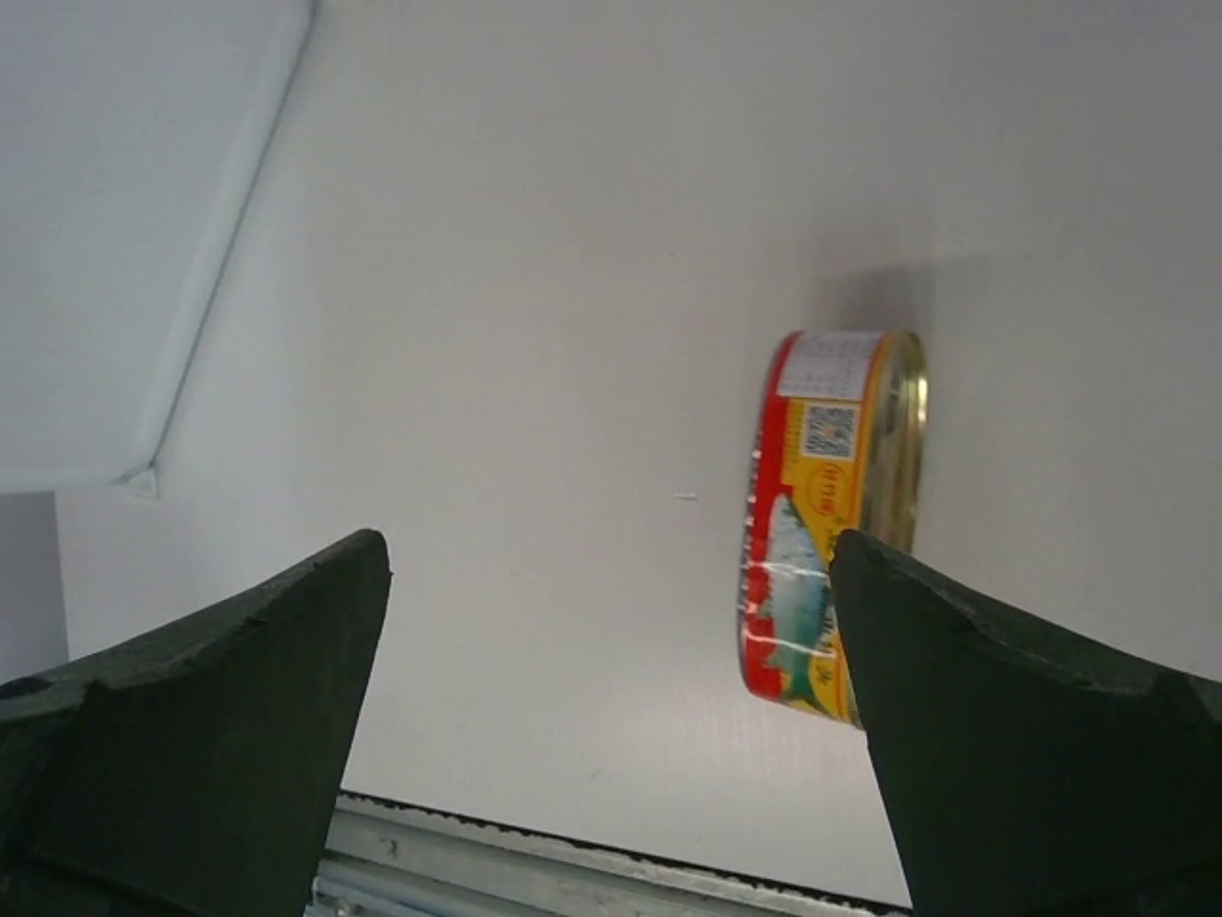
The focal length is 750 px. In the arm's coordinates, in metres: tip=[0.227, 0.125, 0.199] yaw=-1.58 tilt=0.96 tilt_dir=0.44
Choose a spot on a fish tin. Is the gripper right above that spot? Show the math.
Fish tin: at (842, 421)
Where the gripper would land: (797, 489)
Gap right in the picture: about 0.015 m
Gap up in the picture: about 0.023 m
Picture right, in the arm's axes = (cos(yaw), sin(yaw)) = (cos(-1.58), sin(-1.58)) = (-0.009, -1.000)
Picture up, in the arm's axes = (-sin(yaw), cos(yaw)) = (1.000, -0.009)
Move = gap right * picture right + gap up * picture up = 0.015 * (-0.009, -1.000) + 0.023 * (1.000, -0.009) = (0.023, -0.015) m
Target = tip + move = (0.227, 0.125) + (0.023, -0.015) = (0.250, 0.110) m
Distance to move = sqrt(0.023^2 + (-0.015)^2) = 0.027 m
Lined up (within 0.02 m)? 0.027 >= 0.02, so no
